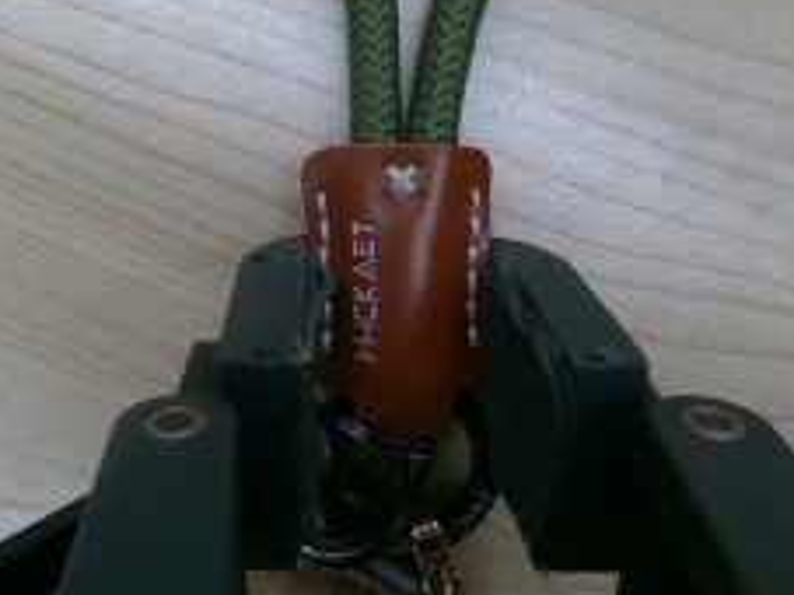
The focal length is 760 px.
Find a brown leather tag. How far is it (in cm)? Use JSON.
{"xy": [393, 197], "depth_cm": 8.4}
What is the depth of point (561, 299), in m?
0.079
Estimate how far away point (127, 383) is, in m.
0.113
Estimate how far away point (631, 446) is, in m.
0.072
